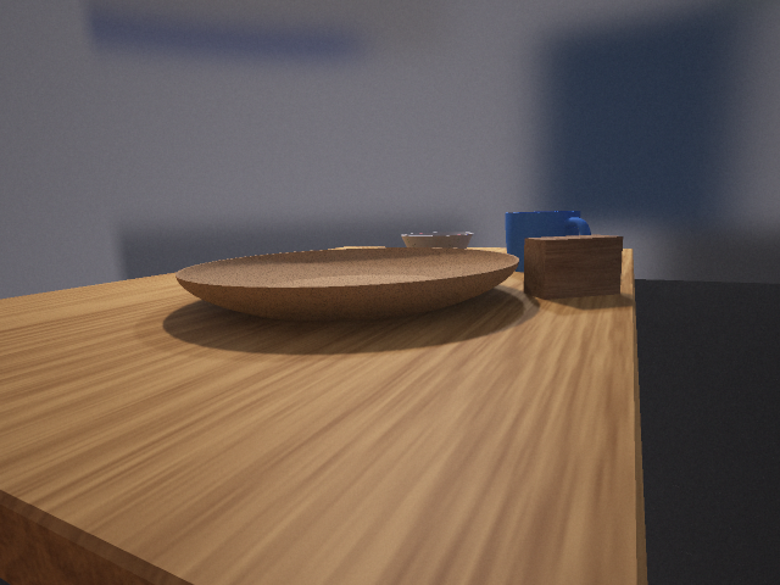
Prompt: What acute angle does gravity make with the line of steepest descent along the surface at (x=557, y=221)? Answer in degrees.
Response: 1

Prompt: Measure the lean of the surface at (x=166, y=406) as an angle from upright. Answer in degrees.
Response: 90

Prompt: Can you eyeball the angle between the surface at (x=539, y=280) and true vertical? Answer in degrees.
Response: 0

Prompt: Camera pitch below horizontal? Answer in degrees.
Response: 10

